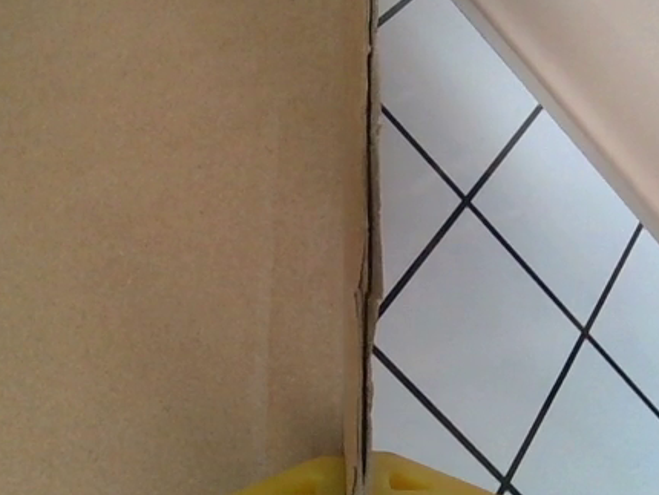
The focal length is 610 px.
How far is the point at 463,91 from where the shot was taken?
0.343 meters

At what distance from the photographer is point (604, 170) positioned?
379 mm

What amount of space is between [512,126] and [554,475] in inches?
7.58

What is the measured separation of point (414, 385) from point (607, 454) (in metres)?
0.124

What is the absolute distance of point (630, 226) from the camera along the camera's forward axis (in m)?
0.374

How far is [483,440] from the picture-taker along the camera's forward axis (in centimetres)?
28.1

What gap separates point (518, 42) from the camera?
1.237 feet

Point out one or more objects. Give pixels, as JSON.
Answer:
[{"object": "paper box", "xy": [114, 195]}]

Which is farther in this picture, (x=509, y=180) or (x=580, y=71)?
(x=580, y=71)

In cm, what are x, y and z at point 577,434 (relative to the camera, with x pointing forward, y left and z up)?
(30.7, -12.8, -9.7)

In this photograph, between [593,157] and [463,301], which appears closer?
[463,301]

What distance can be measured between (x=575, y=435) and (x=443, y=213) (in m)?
0.133

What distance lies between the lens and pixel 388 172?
0.302m

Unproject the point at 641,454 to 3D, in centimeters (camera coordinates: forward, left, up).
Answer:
(32.3, -17.1, -11.3)

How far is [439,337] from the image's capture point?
287 mm

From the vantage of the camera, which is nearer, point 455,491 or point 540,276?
point 455,491

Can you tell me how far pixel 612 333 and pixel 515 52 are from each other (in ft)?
0.585

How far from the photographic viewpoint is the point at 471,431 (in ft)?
0.918
